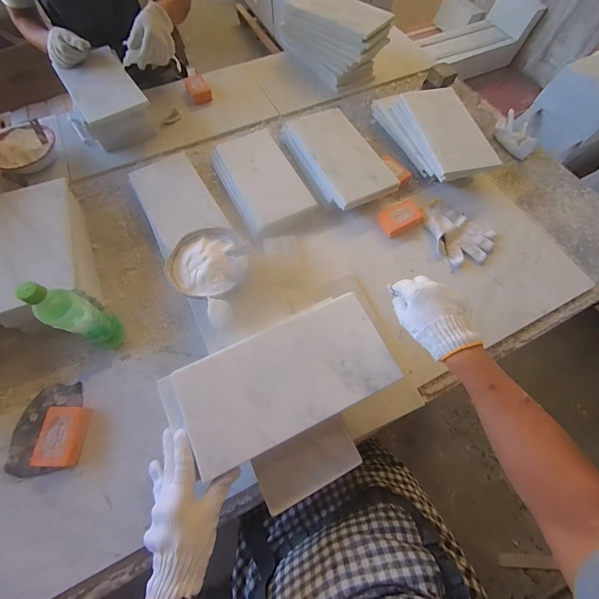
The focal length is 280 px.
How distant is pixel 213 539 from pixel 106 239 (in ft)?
2.189

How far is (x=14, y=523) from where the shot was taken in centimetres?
47.0

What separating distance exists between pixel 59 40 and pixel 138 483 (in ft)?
3.329

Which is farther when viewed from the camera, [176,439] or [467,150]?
[467,150]

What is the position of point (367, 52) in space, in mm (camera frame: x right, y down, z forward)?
(195, -710, 822)

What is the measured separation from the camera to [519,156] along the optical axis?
2.685 feet

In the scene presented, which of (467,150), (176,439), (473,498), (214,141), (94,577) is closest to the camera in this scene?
(176,439)

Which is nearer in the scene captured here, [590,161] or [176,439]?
[176,439]

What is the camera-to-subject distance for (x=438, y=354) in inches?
14.59

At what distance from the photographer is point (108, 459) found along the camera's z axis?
50.1cm

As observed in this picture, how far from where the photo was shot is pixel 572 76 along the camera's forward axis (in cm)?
127.5

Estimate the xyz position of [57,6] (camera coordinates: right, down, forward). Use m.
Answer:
(-0.649, -0.788, 0.775)

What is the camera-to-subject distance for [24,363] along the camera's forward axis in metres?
0.579

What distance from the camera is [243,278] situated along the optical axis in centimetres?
51.8

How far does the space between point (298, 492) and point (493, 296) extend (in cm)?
56.2

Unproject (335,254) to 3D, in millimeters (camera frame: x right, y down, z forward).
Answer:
(84, -103, 657)

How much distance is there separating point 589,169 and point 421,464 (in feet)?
5.126

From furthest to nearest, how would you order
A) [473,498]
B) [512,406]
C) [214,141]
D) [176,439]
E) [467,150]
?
[473,498] → [214,141] → [467,150] → [176,439] → [512,406]

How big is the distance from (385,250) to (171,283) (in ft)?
1.518

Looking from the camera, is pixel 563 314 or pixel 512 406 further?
pixel 563 314

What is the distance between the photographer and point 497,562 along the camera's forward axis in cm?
109.2

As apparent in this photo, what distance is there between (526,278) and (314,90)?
32.65 inches

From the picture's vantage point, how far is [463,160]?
26.53 inches
